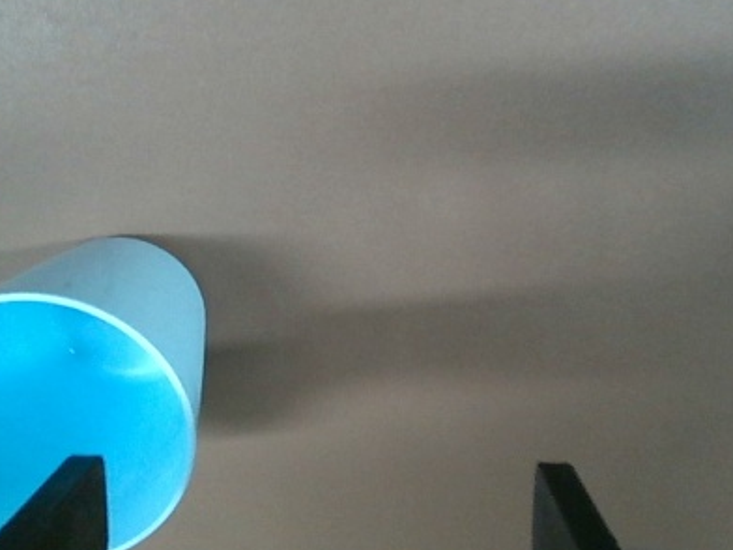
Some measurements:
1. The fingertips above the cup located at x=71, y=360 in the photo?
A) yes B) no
B
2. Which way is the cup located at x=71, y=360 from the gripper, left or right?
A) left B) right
A
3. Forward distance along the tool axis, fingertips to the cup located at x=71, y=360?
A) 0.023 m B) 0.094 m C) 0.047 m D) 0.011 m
B
